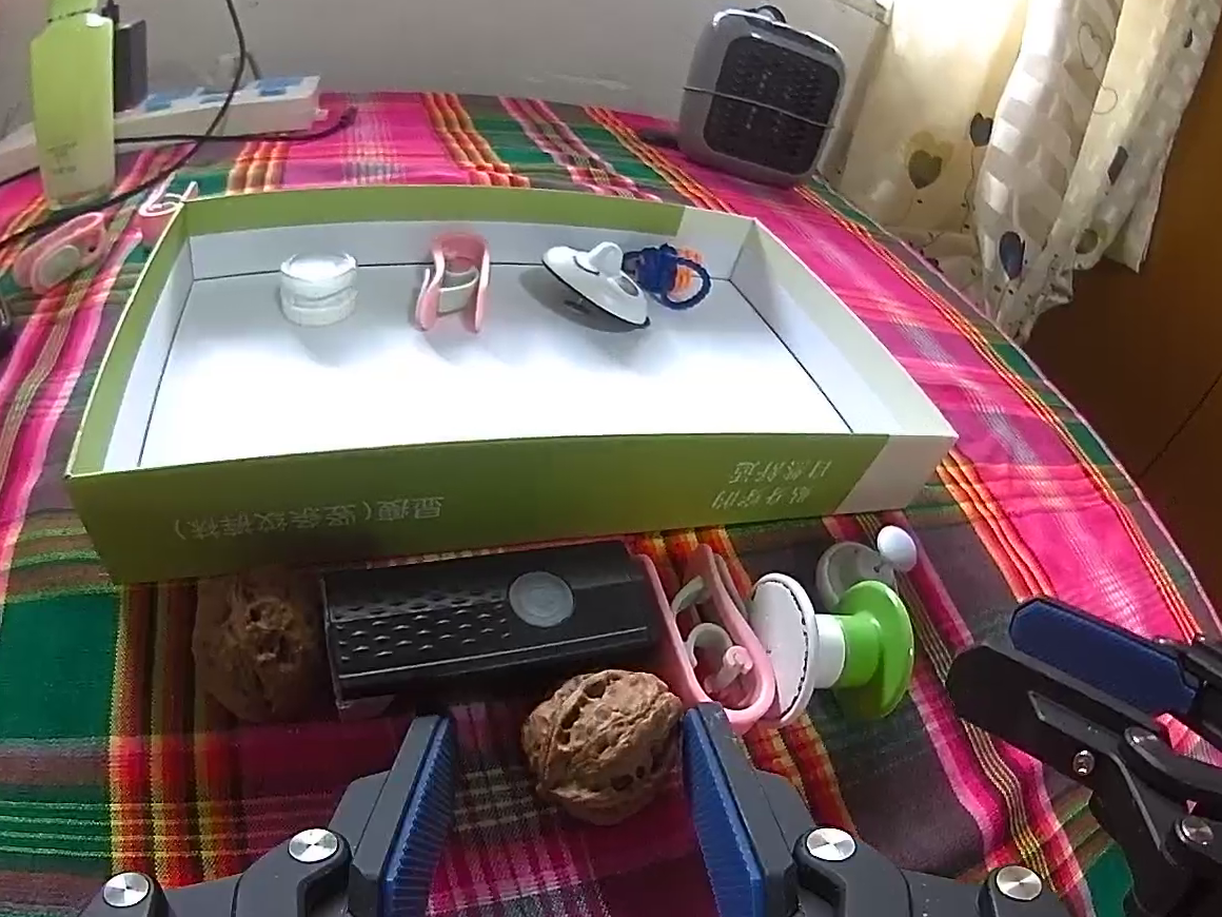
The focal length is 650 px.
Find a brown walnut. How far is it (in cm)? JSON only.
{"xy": [602, 759], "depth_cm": 10.8}
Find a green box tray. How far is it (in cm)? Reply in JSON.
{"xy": [465, 495], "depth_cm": 13.7}
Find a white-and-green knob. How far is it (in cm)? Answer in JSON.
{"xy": [839, 641], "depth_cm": 12.8}
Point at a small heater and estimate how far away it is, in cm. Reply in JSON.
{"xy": [765, 97], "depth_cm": 36.9}
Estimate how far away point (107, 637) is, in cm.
12.1
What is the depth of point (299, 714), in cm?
12.3
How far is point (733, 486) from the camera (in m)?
0.163
